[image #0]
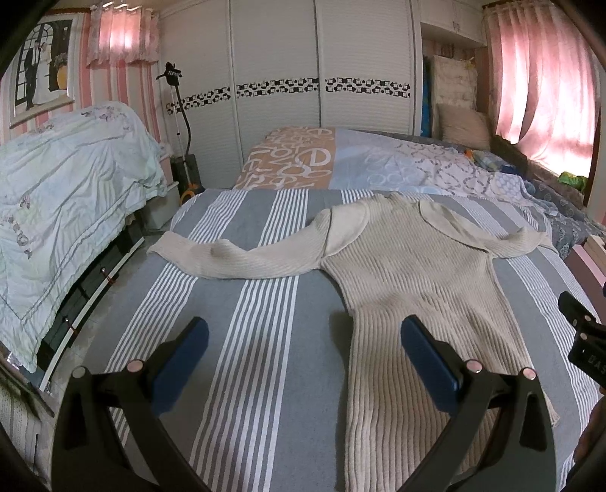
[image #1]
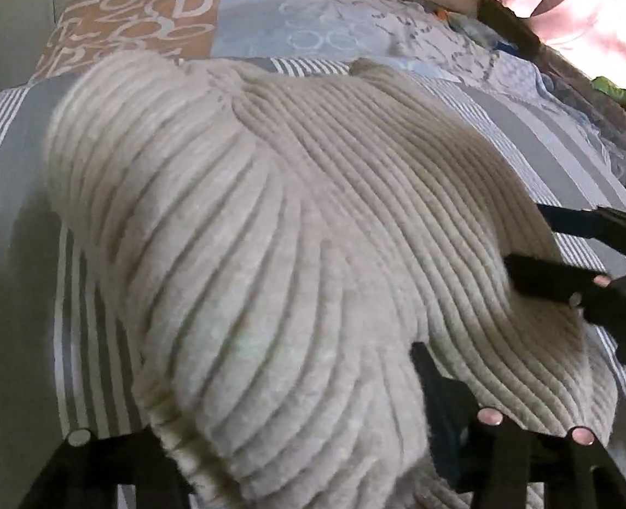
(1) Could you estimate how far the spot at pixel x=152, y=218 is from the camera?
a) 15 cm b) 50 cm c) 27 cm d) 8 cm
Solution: d) 8 cm
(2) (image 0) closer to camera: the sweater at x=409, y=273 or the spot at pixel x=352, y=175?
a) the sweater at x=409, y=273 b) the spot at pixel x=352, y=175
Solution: a) the sweater at x=409, y=273
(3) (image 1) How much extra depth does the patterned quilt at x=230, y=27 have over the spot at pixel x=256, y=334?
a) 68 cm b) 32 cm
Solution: a) 68 cm
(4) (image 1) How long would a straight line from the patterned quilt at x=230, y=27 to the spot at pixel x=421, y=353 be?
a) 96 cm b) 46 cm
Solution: a) 96 cm
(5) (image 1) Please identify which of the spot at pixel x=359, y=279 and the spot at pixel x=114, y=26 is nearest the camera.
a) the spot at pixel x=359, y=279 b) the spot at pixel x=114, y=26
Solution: a) the spot at pixel x=359, y=279
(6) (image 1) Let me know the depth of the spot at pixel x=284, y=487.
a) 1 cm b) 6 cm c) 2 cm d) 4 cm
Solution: b) 6 cm
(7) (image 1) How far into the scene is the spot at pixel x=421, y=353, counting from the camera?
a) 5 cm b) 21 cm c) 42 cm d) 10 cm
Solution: d) 10 cm
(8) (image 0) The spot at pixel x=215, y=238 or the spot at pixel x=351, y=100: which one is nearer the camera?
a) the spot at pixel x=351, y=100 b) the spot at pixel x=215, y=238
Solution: b) the spot at pixel x=215, y=238
